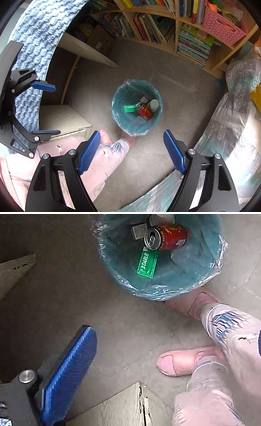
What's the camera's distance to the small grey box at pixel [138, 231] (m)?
0.56 m.
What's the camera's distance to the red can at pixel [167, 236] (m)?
0.52 m.
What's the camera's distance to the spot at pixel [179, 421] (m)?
0.38 m.
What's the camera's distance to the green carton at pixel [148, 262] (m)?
0.56 m.
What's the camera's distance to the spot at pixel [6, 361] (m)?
0.82 m.
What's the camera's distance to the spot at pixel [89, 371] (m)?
0.82 m.
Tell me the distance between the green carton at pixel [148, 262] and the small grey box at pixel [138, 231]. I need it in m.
0.09 m.
